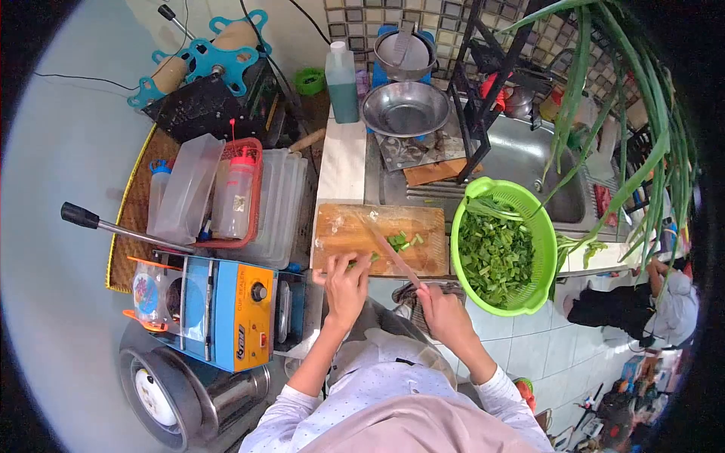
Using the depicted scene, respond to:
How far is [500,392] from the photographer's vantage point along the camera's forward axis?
24.8 cm

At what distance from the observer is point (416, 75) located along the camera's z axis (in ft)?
1.070

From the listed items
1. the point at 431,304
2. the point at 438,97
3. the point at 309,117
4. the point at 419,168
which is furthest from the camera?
the point at 309,117

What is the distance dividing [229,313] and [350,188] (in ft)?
1.194

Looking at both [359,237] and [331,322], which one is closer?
[331,322]

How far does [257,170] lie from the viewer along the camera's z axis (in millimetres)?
463

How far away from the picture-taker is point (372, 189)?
0.522 metres

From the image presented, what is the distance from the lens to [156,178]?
0.428 m

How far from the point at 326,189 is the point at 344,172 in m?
0.060

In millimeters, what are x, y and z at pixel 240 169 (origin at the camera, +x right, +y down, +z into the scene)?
(-250, -142, 456)

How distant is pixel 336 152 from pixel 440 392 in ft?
1.769

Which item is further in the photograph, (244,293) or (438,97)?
(438,97)

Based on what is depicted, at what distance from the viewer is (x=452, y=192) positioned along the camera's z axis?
1.714ft

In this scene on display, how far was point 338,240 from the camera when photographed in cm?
43.4

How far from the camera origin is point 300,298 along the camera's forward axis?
2.051 feet

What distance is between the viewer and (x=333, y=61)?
37.8 centimetres

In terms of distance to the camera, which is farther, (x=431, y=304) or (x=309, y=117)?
(x=309, y=117)

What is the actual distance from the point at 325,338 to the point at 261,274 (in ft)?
0.577

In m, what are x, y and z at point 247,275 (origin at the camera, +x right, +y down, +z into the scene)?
(-0.192, 0.075, 0.386)

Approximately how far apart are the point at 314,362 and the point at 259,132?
1.726 feet

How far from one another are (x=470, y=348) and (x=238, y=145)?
624 mm

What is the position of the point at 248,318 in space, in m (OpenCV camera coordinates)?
(-0.191, 0.155, 0.373)

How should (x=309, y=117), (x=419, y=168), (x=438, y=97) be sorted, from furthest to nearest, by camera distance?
(x=309, y=117) > (x=419, y=168) > (x=438, y=97)
